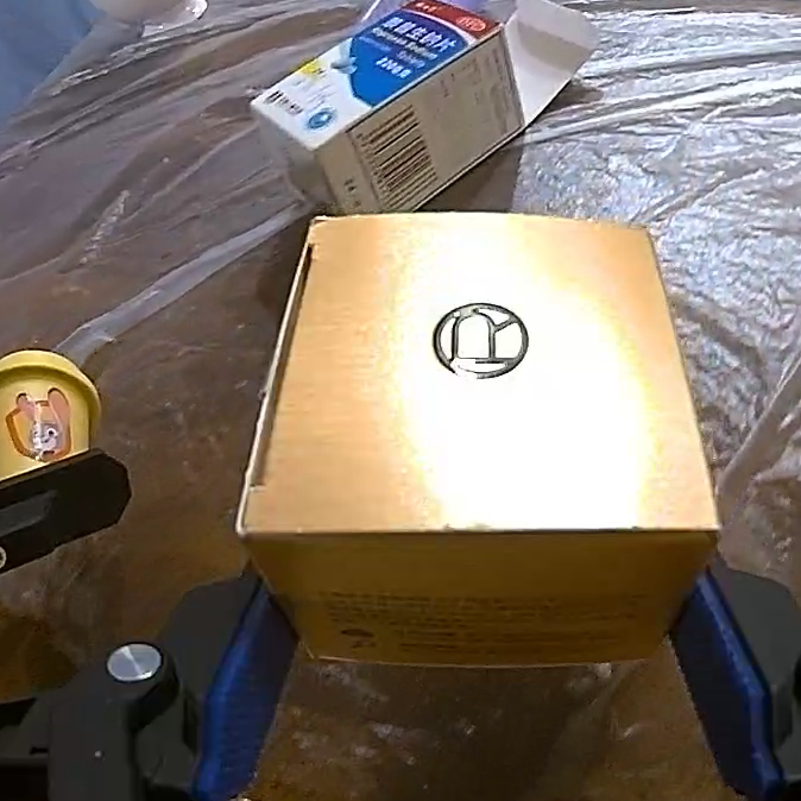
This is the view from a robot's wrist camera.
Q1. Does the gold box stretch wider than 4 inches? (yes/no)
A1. no

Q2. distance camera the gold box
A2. It's roughly 3.4 inches from the lens.

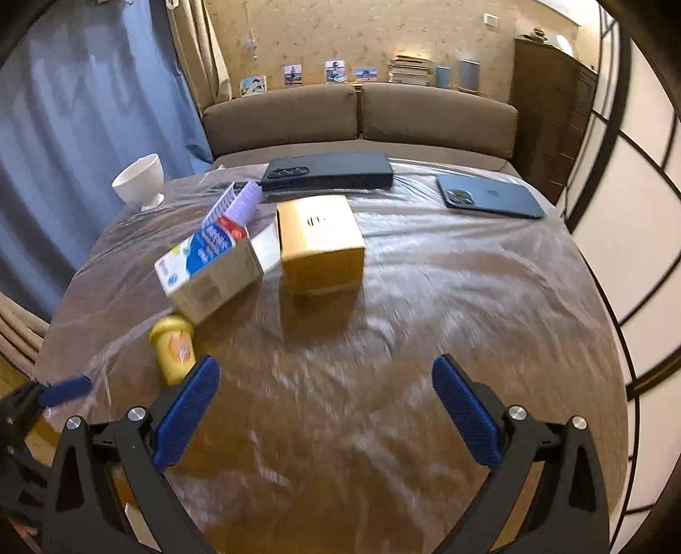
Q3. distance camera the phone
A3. It's roughly 10.4 inches from the lens.

